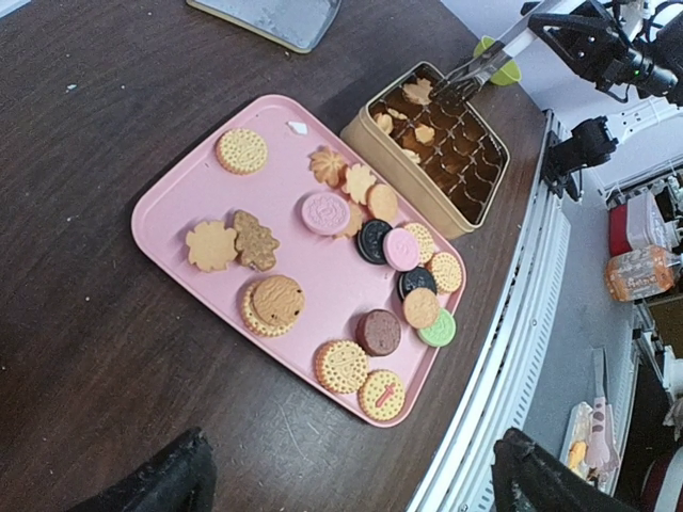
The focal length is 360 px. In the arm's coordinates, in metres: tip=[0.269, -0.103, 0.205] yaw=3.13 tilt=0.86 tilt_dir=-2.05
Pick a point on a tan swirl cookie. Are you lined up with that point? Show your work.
Tan swirl cookie: at (209, 242)
Going straight down, the gripper lands at: (237, 402)
Offset right in the image: about -0.035 m
Offset up in the image: about 0.124 m
Image right, in the arm's axes = (cos(yaw), sin(yaw)) = (cos(3.13), sin(3.13)) = (-1.000, 0.012)
Image up, in the arm's axes = (-sin(yaw), cos(yaw)) = (-0.012, -1.000)
Move = offset right * image right + offset up * image up = -0.035 * (-1.000, 0.012) + 0.124 * (-0.012, -1.000) = (0.034, -0.124) m
Target = tip + move = (0.269, -0.103) + (0.034, -0.124) = (0.303, -0.227) m
Distance to move = sqrt(0.034^2 + (-0.124)^2) = 0.129 m
Lined up (within 0.02 m)? 0.129 >= 0.02, so no
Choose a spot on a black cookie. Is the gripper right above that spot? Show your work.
Black cookie: at (370, 237)
Going straight down, the gripper lands at: (237, 402)
Offset right in the image: about 0.116 m
Offset up in the image: about 0.158 m
Image right, in the arm's axes = (cos(yaw), sin(yaw)) = (cos(3.13), sin(3.13)) = (-1.000, 0.012)
Image up, in the arm's axes = (-sin(yaw), cos(yaw)) = (-0.012, -1.000)
Move = offset right * image right + offset up * image up = 0.116 * (-1.000, 0.012) + 0.158 * (-0.012, -1.000) = (-0.118, -0.157) m
Target = tip + move = (0.269, -0.103) + (-0.118, -0.157) = (0.151, -0.260) m
Distance to move = sqrt((-0.118)^2 + (-0.157)^2) = 0.196 m
Lined up (within 0.02 m)? 0.196 >= 0.02, so no
